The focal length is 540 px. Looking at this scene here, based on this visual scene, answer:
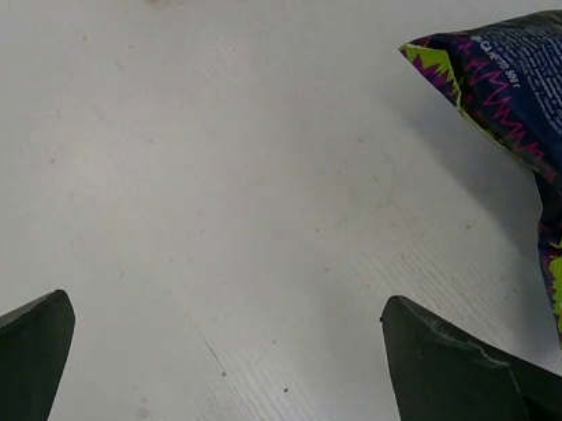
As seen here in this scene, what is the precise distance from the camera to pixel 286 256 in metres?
0.310

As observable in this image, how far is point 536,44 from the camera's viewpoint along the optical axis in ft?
0.769

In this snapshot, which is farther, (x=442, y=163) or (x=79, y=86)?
(x=79, y=86)

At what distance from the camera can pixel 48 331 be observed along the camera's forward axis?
12.8 cm

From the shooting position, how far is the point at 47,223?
34.7cm

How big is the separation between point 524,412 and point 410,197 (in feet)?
0.767

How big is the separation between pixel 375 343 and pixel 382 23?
0.188 meters

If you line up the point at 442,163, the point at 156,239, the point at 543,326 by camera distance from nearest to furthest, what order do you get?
the point at 543,326, the point at 442,163, the point at 156,239

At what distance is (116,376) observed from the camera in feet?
1.028

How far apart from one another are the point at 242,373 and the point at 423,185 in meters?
0.147

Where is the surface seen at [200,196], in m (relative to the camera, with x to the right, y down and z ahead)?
(-0.050, -0.009, 0.329)

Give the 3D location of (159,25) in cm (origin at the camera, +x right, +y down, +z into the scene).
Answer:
(-8.2, -12.4, 36.3)

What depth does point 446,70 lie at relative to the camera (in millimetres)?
242

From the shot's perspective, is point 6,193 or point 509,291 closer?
point 509,291

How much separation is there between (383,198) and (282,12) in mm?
137

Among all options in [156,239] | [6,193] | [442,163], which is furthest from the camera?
[6,193]

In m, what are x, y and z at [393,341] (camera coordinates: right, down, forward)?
(0.030, 0.035, 0.144)

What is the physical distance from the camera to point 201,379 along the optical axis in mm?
303

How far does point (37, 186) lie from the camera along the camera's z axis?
0.355 meters

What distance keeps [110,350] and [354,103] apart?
0.210 metres

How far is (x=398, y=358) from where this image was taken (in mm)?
138

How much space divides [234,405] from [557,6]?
28.6 cm

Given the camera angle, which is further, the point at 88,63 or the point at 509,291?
the point at 88,63
